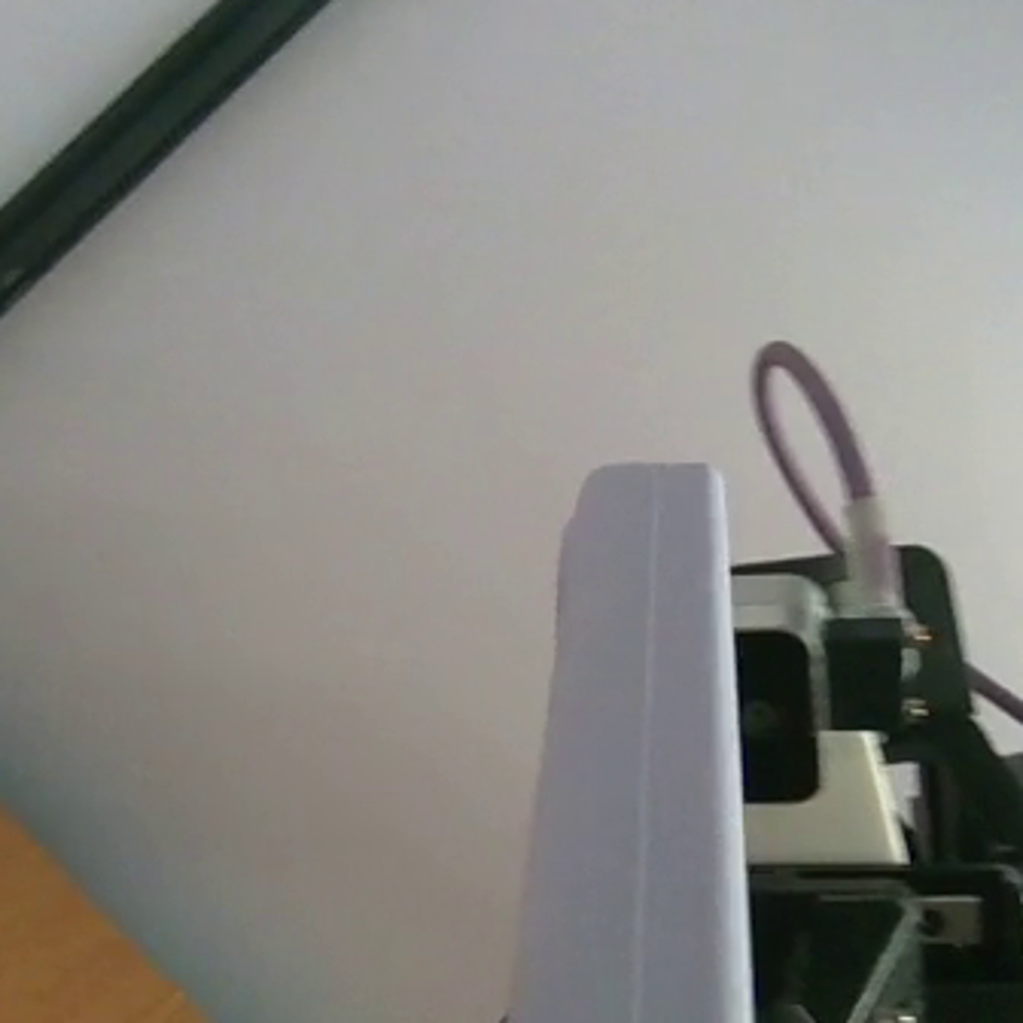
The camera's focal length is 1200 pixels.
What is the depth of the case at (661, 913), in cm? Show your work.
True size ≈ 1.4 cm
Opposite edges: (522, 913), (747, 913)
Size in pixels = 747 - 522 = 225 px
Distance from the camera = focal length * true size / size in pixels = 1200 * 1.4 / 225 = 7.5 cm
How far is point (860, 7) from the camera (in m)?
0.66
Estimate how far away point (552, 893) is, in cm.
7.3
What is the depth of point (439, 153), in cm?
67.1
